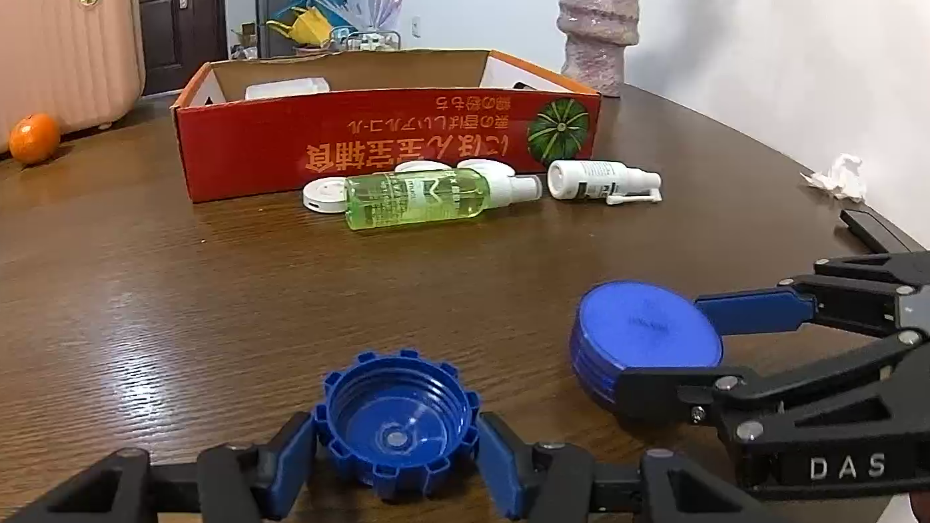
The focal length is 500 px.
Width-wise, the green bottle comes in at 3.0 cm.
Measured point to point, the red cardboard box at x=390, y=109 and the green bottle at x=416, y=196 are 8.2 cm apart.
